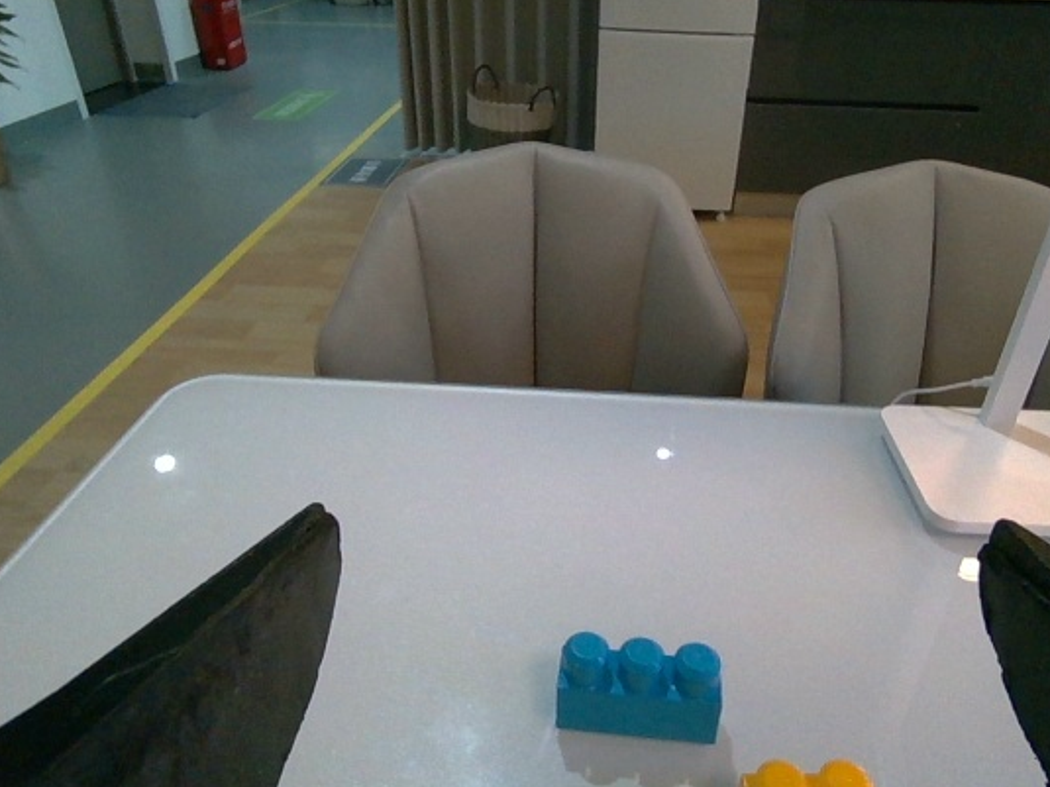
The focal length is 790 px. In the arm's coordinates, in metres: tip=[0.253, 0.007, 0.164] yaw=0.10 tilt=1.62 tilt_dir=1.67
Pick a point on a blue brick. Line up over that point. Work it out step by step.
Blue brick: pixel (638, 687)
Going straight down, the gripper lands: below the picture
Gap right in the picture ≈ 0.030 m
Gap up in the picture ≈ 0.231 m
Picture right, in the arm's axes = (cos(yaw), sin(yaw)) = (cos(0.10), sin(0.10)) = (0.995, 0.100)
Picture up, in the arm's axes = (-sin(yaw), cos(yaw)) = (-0.100, 0.995)
Move = gap right × picture right + gap up × picture up = 0.030 × (0.995, 0.100) + 0.231 × (-0.100, 0.995) = (0.007, 0.233) m
Goal = tip + move = (0.253, 0.007) + (0.007, 0.233) = (0.260, 0.240) m
Length of the move = √(0.007² + 0.233²) = 0.233 m
Lined up before the move (within 0.02 m)? 0.233 ≥ 0.02, so no
